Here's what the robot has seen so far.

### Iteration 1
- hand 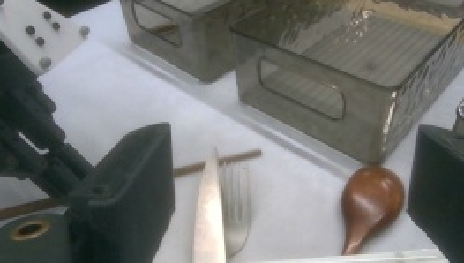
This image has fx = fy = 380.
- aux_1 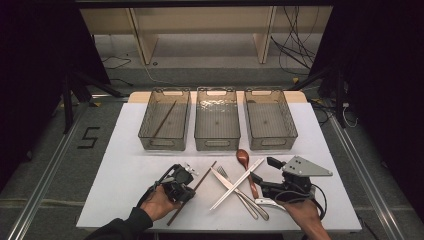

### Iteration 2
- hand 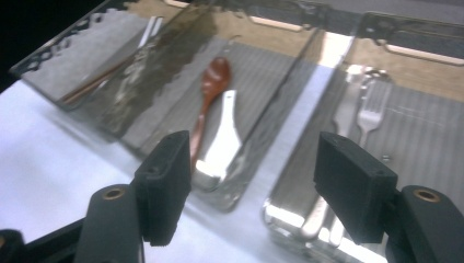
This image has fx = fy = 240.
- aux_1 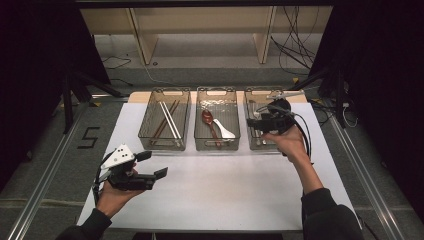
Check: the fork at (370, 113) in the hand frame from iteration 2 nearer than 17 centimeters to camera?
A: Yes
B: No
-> B: No
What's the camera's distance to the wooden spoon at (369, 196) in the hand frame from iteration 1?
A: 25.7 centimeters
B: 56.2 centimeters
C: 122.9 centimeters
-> A: 25.7 centimeters
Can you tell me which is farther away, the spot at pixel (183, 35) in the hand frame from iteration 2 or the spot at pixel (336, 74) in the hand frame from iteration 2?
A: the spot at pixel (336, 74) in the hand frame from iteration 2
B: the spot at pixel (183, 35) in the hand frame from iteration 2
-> B: the spot at pixel (183, 35) in the hand frame from iteration 2
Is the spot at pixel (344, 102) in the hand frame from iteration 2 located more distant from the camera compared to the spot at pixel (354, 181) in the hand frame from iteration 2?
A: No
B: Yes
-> B: Yes
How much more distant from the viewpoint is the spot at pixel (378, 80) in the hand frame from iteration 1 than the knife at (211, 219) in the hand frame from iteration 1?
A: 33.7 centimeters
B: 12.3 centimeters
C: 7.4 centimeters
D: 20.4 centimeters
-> B: 12.3 centimeters
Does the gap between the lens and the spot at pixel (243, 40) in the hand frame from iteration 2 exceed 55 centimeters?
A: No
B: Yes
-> A: No
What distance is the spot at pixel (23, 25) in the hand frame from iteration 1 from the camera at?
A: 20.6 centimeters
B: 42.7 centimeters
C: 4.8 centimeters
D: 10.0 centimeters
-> A: 20.6 centimeters
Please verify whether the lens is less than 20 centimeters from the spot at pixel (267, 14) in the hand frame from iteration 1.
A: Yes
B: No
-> B: No
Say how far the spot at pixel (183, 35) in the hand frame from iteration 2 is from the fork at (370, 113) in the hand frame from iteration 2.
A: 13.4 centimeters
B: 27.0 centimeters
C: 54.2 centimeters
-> B: 27.0 centimeters
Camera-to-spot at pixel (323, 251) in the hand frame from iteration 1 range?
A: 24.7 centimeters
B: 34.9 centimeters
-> A: 24.7 centimeters
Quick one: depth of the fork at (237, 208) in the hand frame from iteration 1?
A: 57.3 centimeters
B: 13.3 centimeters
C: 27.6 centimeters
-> C: 27.6 centimeters
